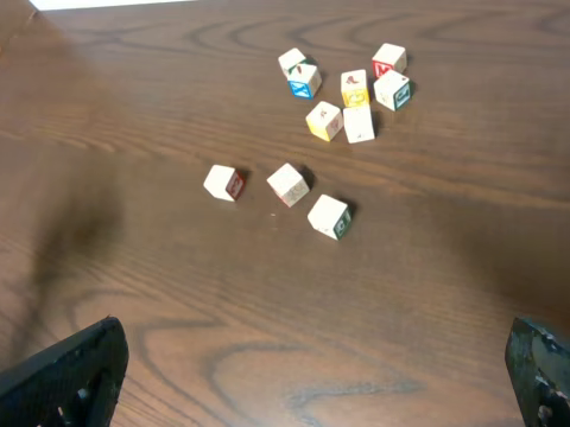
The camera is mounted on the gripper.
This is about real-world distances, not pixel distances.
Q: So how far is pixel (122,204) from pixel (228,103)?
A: They're about 199 millimeters apart.
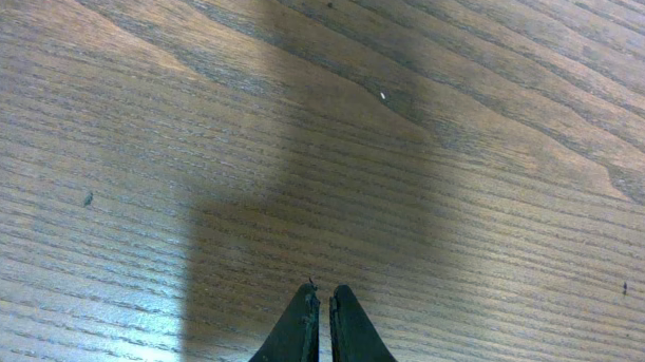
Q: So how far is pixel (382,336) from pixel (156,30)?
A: They're about 129 millimeters apart.
